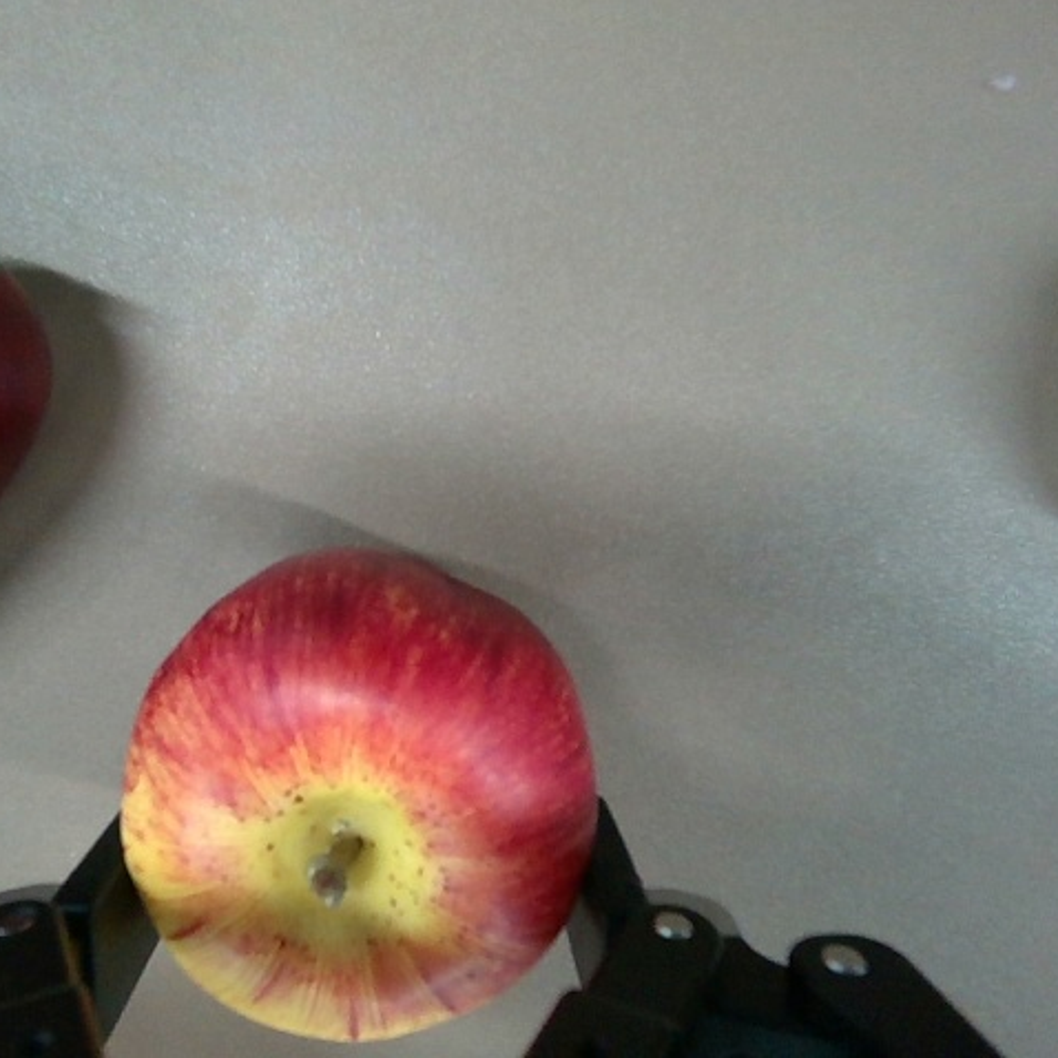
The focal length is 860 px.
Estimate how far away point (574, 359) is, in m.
0.167
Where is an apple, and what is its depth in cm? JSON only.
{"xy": [357, 815], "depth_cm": 11.5}
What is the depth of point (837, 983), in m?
0.098
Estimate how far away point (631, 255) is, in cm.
16.4
